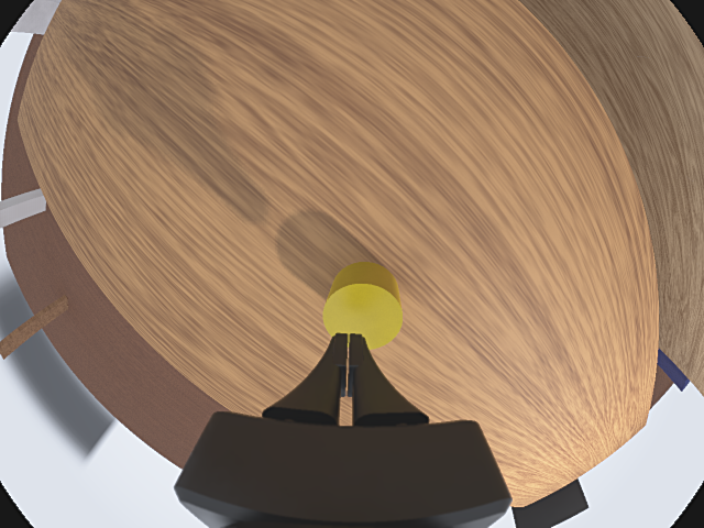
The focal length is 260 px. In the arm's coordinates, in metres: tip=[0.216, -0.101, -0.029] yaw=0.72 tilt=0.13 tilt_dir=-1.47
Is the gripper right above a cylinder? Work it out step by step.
Cylinder: at (364, 304)
Going straight down, the gripper lands at: (352, 321)
Error right in the image ≈ 0.008 m
Error up in the image ≈ 0.013 m
Image right, in the arm's axes = (cos(yaw), sin(yaw)) = (cos(0.72), sin(0.72)) = (0.752, 0.659)
Image up, in the arm's axes = (-sin(yaw), cos(yaw)) = (-0.659, 0.752)
Move = error right · image right + error up · image up = 0.008 · (0.752, 0.659) + 0.013 · (-0.659, 0.752) = (-0.003, 0.015) m
Goal = tip + move = (0.216, -0.101) + (-0.003, 0.015) = (0.213, -0.086) m
Length of the move = √((-0.003)² + 0.015²) = 0.015 m
Lined up (within 0.02 m)? 0.015 < 0.02, so yes
